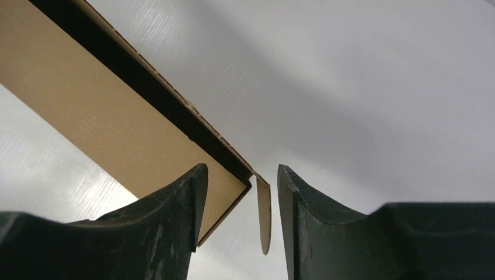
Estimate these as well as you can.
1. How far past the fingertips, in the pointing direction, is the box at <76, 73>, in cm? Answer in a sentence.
To be level with the box at <76, 73>, the gripper must still advance 6.6 centimeters.
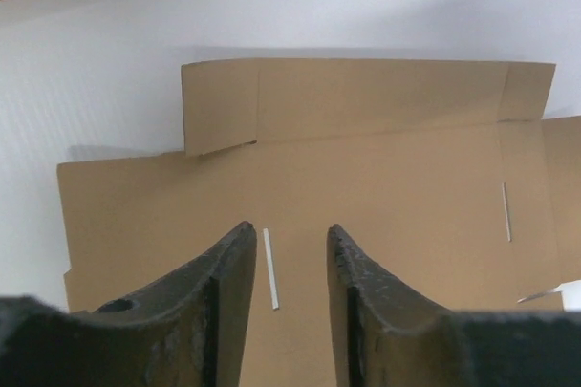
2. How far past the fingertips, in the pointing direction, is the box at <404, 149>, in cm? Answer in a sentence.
To be level with the box at <404, 149>, the gripper must still advance 15.8 centimeters.
